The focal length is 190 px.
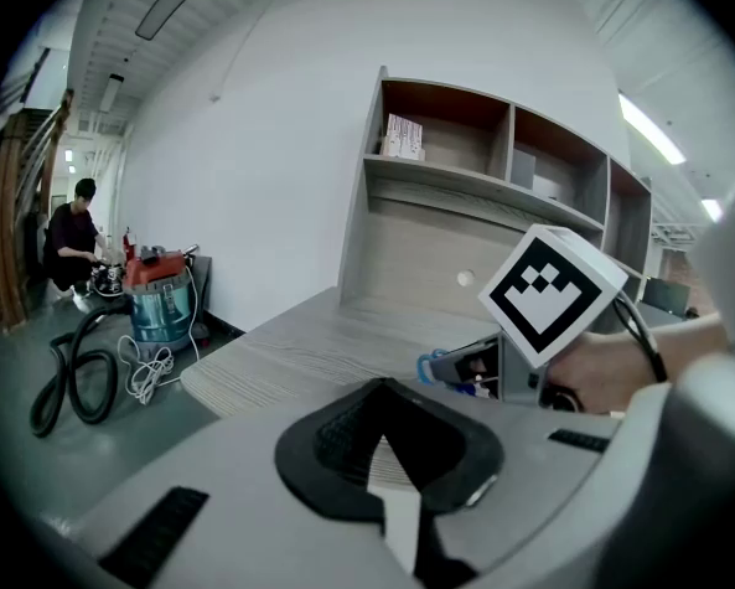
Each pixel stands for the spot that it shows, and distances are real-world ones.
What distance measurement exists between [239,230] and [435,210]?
77.0 cm

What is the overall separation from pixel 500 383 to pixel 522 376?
0.056 ft

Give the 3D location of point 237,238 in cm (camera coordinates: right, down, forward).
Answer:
(-56.7, -23.8, 70.9)

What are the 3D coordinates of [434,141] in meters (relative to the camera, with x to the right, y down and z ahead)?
(0.181, -0.424, 0.411)

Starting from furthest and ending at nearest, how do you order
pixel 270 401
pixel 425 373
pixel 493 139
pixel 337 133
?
pixel 337 133 → pixel 493 139 → pixel 425 373 → pixel 270 401

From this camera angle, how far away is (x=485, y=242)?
1.471 feet

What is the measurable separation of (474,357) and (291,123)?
2.878 ft

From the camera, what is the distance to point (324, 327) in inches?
12.84

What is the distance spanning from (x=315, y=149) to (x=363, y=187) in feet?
1.065

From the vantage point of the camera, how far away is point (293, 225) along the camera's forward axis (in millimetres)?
617

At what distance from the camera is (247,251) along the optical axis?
70.7cm

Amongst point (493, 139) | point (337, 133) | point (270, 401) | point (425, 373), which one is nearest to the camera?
point (270, 401)

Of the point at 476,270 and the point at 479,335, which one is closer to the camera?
the point at 479,335

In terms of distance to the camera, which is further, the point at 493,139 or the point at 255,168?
the point at 255,168

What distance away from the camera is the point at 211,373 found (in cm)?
17.0

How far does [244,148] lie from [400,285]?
2.879ft

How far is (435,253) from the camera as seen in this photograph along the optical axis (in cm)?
49.0

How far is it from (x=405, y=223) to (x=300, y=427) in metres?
0.508

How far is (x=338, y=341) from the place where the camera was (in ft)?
0.970

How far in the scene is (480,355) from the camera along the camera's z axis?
13.8 centimetres

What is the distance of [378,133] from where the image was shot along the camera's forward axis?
0.364 m

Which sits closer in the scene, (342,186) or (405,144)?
(405,144)

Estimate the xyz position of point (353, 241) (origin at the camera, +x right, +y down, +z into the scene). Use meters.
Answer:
(-0.032, -0.124, 0.424)
